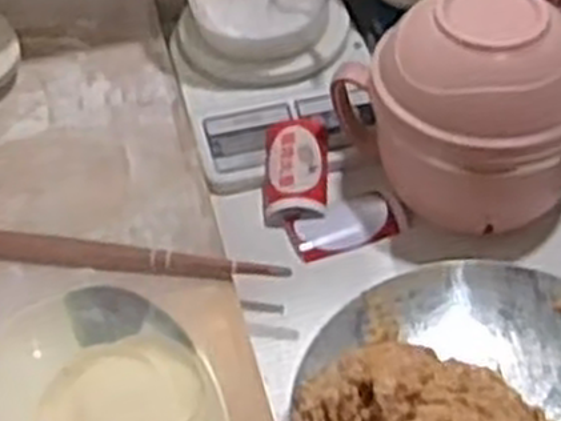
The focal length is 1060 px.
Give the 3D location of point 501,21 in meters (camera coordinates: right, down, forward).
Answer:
(0.143, -0.121, 0.675)

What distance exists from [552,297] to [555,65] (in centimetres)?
14.9

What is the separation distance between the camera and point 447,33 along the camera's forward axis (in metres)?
0.678

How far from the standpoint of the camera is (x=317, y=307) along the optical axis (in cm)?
73.6

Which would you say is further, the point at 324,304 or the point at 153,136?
the point at 153,136

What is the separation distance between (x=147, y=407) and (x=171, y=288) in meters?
0.092

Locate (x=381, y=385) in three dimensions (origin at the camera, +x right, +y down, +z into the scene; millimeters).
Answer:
(55, 94, 583)

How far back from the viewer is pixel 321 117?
2.701ft

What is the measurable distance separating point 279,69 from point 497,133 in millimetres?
229

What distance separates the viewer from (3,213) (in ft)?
2.492

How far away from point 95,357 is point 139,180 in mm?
171

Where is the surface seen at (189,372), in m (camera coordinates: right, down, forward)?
(-0.053, 0.095, 0.640)

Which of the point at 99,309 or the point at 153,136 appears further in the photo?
the point at 153,136

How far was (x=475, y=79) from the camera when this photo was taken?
0.681m

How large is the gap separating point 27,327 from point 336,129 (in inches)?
11.03

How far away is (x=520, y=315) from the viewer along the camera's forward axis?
675 millimetres

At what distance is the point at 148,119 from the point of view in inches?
32.42

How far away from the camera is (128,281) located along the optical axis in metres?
0.704

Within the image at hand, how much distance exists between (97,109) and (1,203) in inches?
4.48

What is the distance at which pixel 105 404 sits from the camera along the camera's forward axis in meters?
0.629
